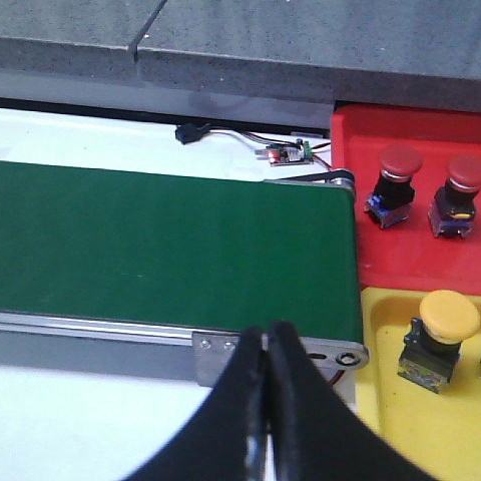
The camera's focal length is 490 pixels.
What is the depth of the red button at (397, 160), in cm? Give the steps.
Actual size ~ 3.5 cm
Edges: (380, 160), (421, 160)
Apparent size = 421 - 380 = 41 px
Distance = focal length * actual size / apparent size = 490 * 3.5 / 41 = 41.8 cm
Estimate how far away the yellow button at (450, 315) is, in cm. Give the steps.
Actual size ~ 3.5 cm
Edges: (439, 290), (461, 340)
Apparent size = sqrt((461 - 439)**2 + (340 - 290)**2) = 55 px
Distance = focal length * actual size / apparent size = 490 * 3.5 / 55 = 31.2 cm
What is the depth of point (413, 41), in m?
0.559
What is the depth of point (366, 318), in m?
0.377
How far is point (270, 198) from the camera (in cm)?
40.4
